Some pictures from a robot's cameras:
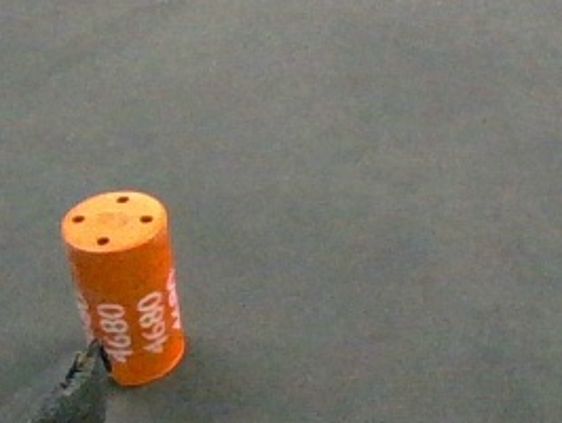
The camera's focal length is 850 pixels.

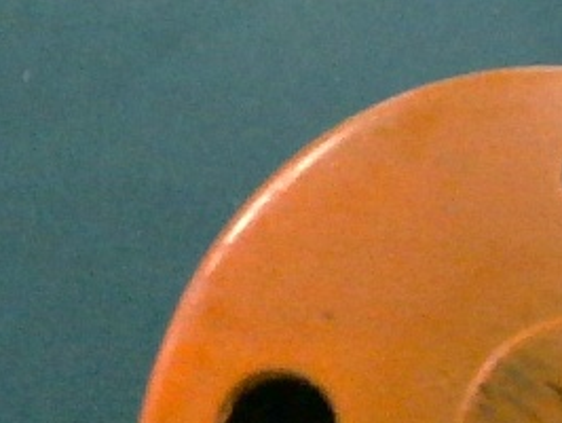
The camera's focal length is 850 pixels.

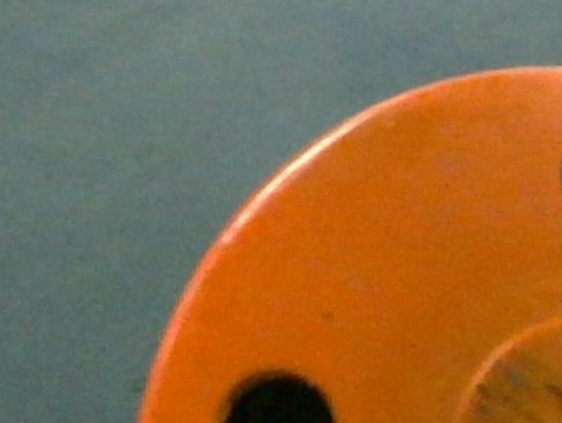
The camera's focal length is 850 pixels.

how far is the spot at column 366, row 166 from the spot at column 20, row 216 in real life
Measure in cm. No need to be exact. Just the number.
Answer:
48
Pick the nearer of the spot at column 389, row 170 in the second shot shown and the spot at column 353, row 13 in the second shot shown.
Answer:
spot at column 389, row 170 in the second shot shown
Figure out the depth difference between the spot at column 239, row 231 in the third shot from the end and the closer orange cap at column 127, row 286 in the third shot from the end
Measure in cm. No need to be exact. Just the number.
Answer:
14
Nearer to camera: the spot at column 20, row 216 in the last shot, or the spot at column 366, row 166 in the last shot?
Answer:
spot at column 366, row 166 in the last shot
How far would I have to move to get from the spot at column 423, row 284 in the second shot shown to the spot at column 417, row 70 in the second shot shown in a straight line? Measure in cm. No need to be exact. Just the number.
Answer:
43
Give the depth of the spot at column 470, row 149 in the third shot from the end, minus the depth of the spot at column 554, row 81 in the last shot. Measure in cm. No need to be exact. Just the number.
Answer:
51
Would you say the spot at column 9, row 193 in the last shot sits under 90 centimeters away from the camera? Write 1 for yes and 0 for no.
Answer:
1
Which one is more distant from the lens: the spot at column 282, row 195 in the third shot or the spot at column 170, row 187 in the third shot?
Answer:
spot at column 170, row 187 in the third shot
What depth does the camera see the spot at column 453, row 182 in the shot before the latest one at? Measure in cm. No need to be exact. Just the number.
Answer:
7
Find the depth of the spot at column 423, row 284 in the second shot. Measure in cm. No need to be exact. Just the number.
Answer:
7
